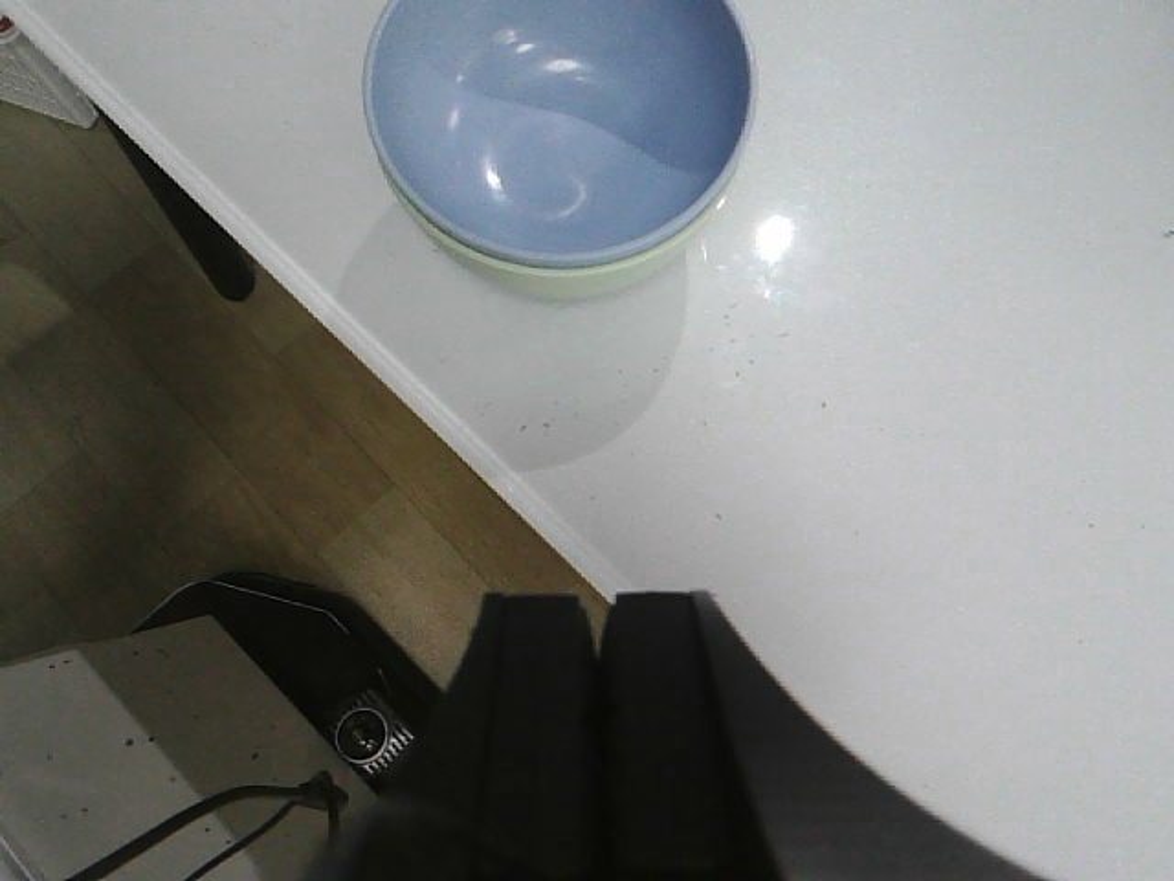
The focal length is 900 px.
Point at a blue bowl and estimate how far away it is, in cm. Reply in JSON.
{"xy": [556, 133], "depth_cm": 36.8}
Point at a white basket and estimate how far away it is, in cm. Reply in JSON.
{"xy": [33, 83], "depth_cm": 124.6}
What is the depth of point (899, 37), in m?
0.411
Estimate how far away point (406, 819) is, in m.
0.074
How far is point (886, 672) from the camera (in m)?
0.316
